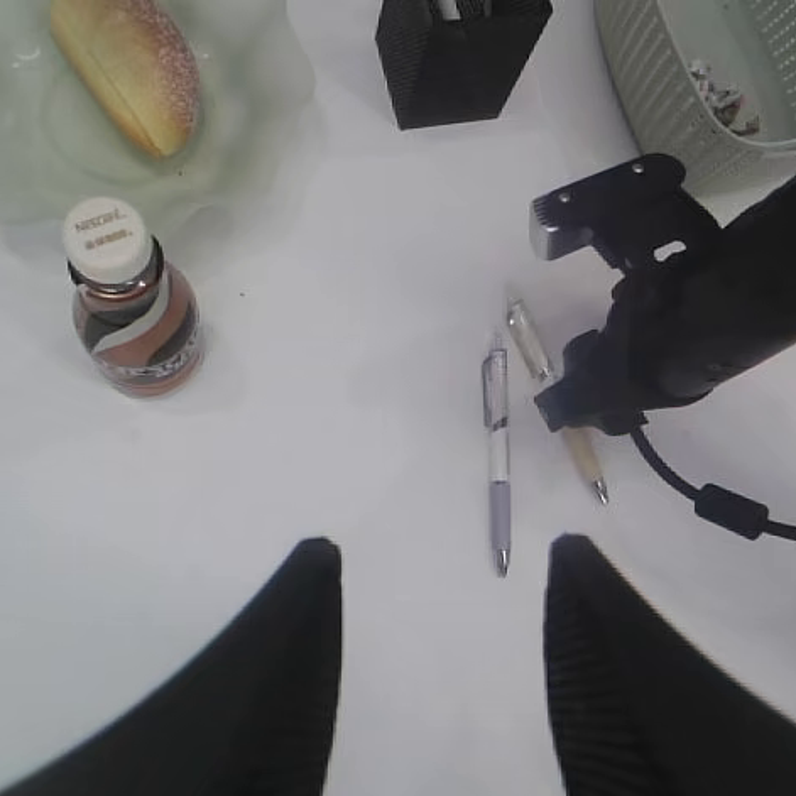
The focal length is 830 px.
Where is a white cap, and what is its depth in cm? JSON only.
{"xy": [109, 240], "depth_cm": 32.8}
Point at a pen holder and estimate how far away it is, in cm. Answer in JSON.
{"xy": [453, 71], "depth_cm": 49.9}
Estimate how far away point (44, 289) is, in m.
0.48
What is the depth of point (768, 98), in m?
0.62
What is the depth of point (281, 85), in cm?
50.0
